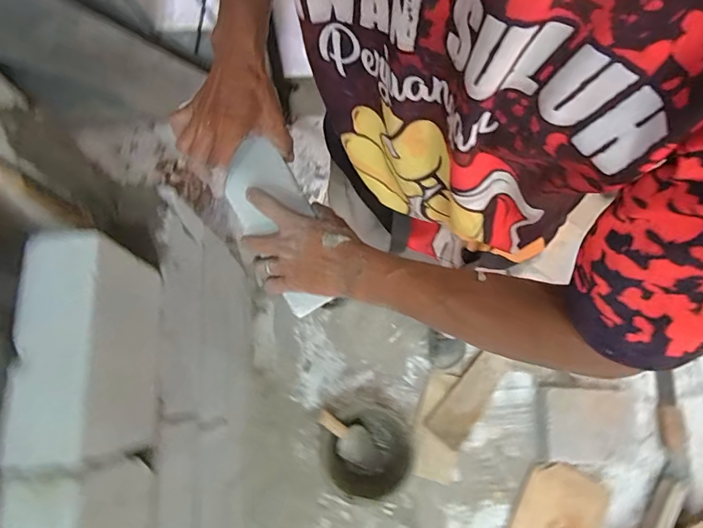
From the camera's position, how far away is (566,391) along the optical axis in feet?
3.824

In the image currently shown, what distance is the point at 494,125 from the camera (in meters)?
0.250

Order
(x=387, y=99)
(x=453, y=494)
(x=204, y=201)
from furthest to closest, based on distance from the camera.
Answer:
(x=204, y=201)
(x=453, y=494)
(x=387, y=99)

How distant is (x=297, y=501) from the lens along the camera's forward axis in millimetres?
1168

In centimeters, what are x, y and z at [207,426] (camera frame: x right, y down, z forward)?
(-27.7, 31.5, 88.1)

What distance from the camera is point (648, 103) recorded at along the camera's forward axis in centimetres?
17.5

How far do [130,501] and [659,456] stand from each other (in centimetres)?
129.9

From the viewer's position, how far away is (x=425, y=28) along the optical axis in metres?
0.240

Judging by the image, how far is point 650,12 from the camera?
0.153 meters

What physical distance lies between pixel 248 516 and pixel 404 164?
3.318 ft

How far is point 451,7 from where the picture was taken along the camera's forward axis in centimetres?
22.2

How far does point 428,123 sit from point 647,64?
0.522 feet

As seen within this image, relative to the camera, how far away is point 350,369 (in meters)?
1.247

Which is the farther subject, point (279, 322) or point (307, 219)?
point (279, 322)

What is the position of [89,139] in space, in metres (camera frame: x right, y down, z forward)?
(-0.805, -0.384, 1.430)

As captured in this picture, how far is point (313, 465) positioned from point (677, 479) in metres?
0.972

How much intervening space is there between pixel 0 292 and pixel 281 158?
0.396m

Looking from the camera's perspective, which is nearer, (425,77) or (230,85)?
(425,77)

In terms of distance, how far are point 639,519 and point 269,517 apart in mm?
974

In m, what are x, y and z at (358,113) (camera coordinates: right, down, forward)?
(0.007, -0.129, 0.379)

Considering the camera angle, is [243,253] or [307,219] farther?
[243,253]

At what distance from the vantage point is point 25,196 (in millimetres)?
562

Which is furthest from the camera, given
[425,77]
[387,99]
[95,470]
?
[95,470]
